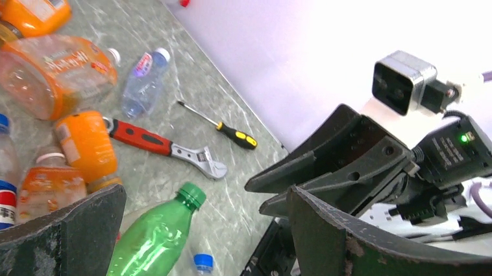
Trimming the picture strip by strip from its top, does the orange juice bottle at pixel (55, 70) survive longer than the green bottle at pixel (148, 247)?
Answer: No
If you had to nudge the orange juice bottle at pixel (55, 70) out of the gripper's reach, which direction, right or left, in the camera frame would you nudge it?
Answer: Left
If the orange juice bottle at pixel (55, 70) slid straight away from the gripper, which way would it move across this image, left or right?
Answer: Left
Would the green bottle at pixel (148, 247) appear on the right or left if this photo were shown mirrored?
Answer: Right
Of the orange juice bottle at pixel (55, 70) and the green bottle at pixel (148, 247), is the orange juice bottle at pixel (55, 70) the one that isn't nearer the camera?
Answer: Yes
Which way should the green bottle at pixel (148, 247) slide to get farther from the centre of the photo, right or left?
Answer: Left
